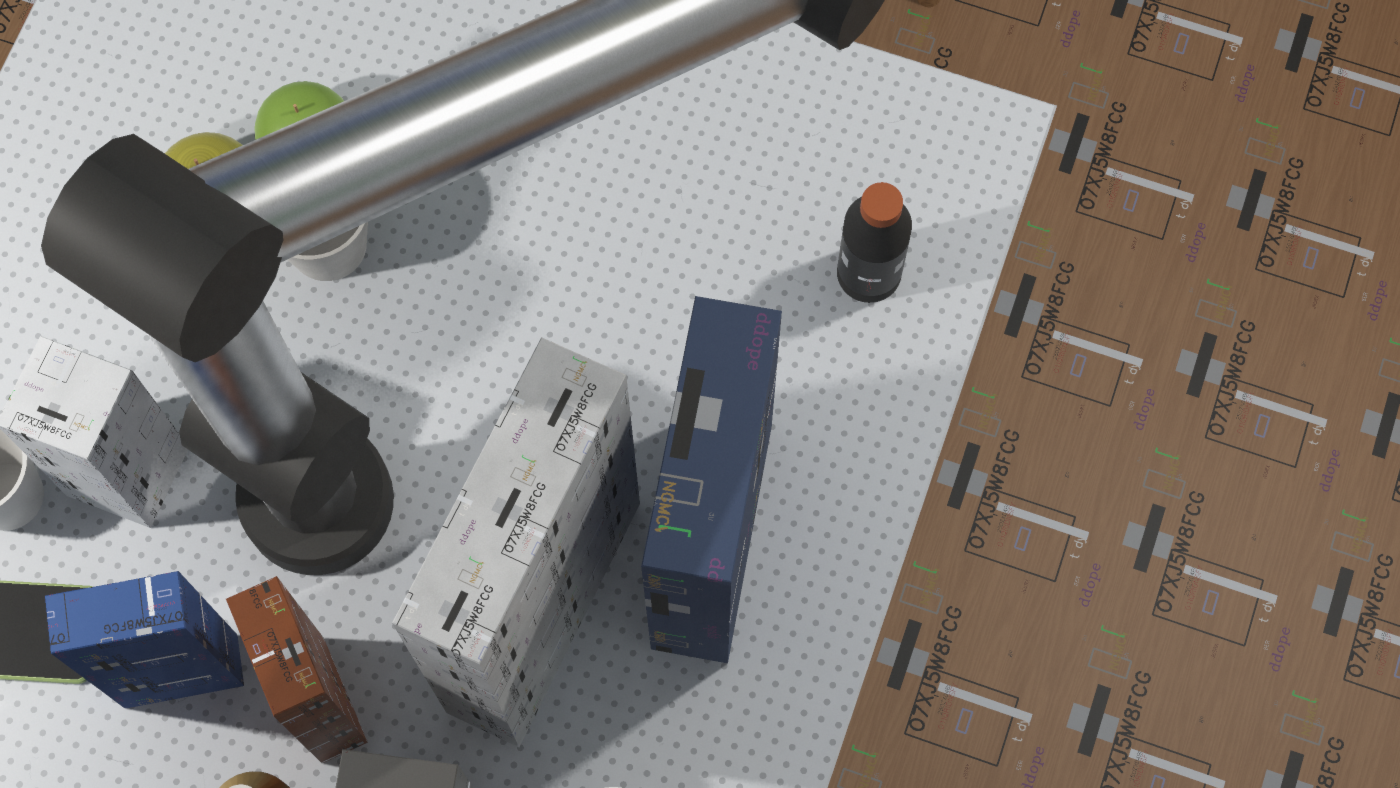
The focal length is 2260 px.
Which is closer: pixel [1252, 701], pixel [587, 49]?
Pixel [587, 49]
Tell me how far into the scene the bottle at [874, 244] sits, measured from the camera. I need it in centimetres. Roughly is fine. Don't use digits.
One hundred sixty-four centimetres
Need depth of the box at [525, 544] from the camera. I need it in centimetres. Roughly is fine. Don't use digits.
One hundred thirty-seven centimetres
